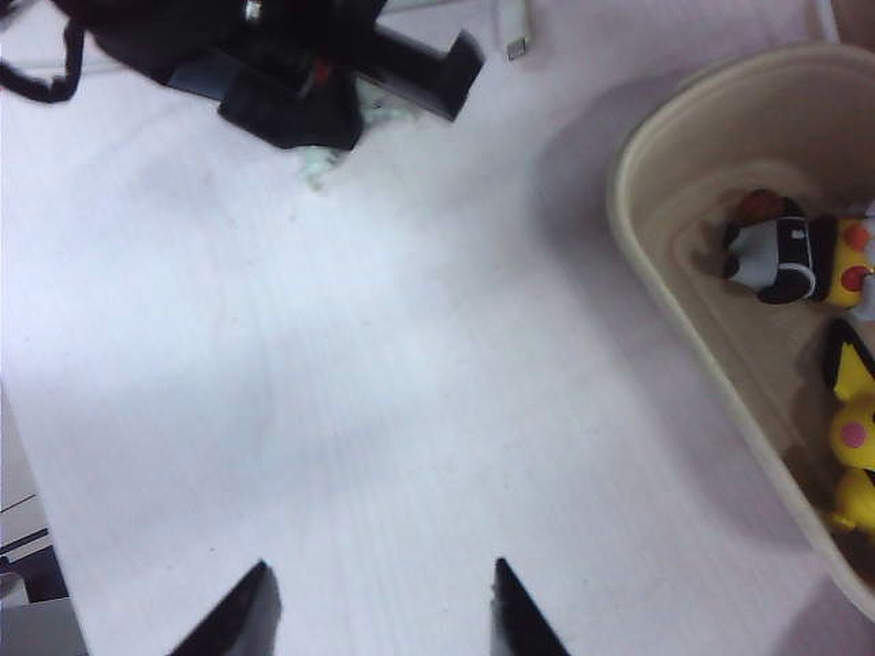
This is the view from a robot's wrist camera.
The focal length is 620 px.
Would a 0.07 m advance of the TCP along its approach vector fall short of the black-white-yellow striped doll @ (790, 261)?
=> yes
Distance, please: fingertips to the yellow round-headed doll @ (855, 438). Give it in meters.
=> 0.180 m
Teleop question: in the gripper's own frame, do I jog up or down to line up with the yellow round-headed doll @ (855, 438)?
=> down
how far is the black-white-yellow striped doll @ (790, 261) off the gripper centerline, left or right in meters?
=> 0.124 m to the right
